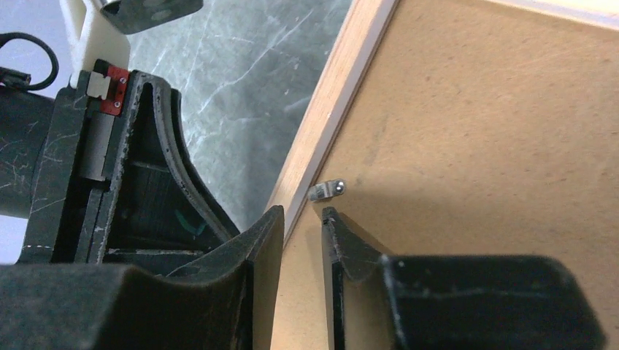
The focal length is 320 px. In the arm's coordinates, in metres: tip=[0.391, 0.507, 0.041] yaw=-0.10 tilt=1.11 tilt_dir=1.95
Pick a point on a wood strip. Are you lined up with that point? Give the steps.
Wood strip: pixel (368, 14)
Spot straight below the gripper: (322, 211)
Gap right in the image ≈ 0.037 m
Gap up in the image ≈ 0.083 m
Image right, in the arm's axes = (cos(yaw), sin(yaw)) = (cos(-0.10), sin(-0.10)) = (0.995, -0.100)
Image up, in the arm's axes = (-sin(yaw), cos(yaw)) = (0.100, 0.995)
Move = gap right · image right + gap up · image up = 0.037 · (0.995, -0.100) + 0.083 · (0.100, 0.995) = (0.045, 0.079) m
Goal = tip + move = (0.391, 0.507) + (0.045, 0.079) = (0.436, 0.586) m
Distance to move = √(0.045² + 0.079²) = 0.091 m
Lined up (within 0.02 m)? 0.091 ≥ 0.02, so no
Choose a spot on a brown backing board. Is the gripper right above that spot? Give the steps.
Brown backing board: pixel (474, 154)
Spot straight below the gripper: (322, 211)
Gap right in the image ≈ 0.072 m
Gap up in the image ≈ 0.024 m
Image right, in the arm's axes = (cos(yaw), sin(yaw)) = (cos(-0.10), sin(-0.10)) = (0.995, -0.100)
Image up, in the arm's axes = (-sin(yaw), cos(yaw)) = (0.100, 0.995)
Move = gap right · image right + gap up · image up = 0.072 · (0.995, -0.100) + 0.024 · (0.100, 0.995) = (0.074, 0.017) m
Goal = tip + move = (0.391, 0.507) + (0.074, 0.017) = (0.465, 0.524) m
Distance to move = √(0.074² + 0.017²) = 0.076 m
Lined up (within 0.02 m)? 0.076 ≥ 0.02, so no
